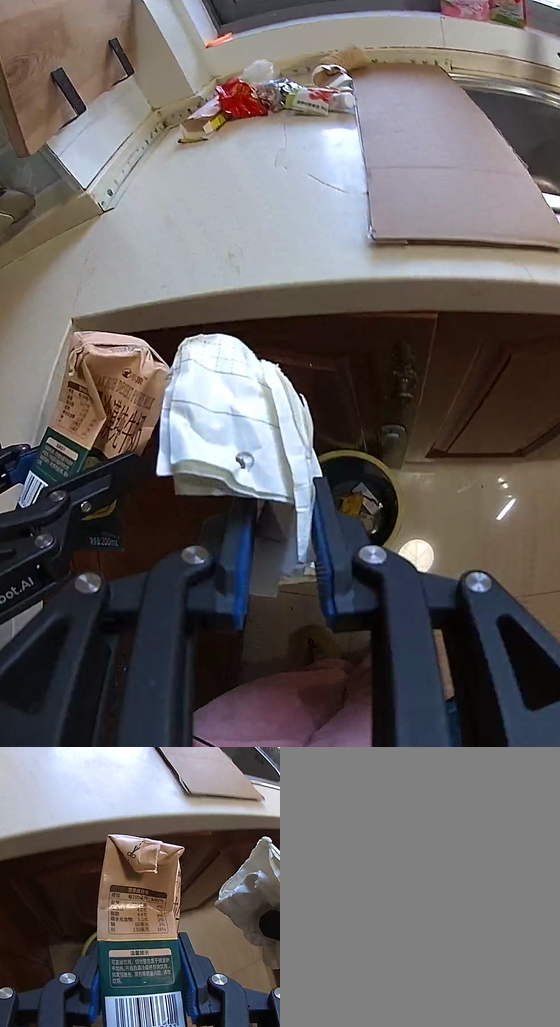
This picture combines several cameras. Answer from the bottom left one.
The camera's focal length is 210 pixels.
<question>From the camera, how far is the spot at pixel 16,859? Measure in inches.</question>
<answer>9.6</answer>
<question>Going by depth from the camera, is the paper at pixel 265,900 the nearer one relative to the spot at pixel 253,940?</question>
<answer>Yes</answer>
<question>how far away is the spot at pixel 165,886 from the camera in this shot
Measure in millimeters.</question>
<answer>102</answer>
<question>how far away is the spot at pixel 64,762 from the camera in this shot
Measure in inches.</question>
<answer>9.9</answer>
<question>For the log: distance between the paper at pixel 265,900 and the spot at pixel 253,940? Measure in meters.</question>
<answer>0.038</answer>
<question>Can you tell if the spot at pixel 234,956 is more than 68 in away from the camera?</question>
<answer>No</answer>
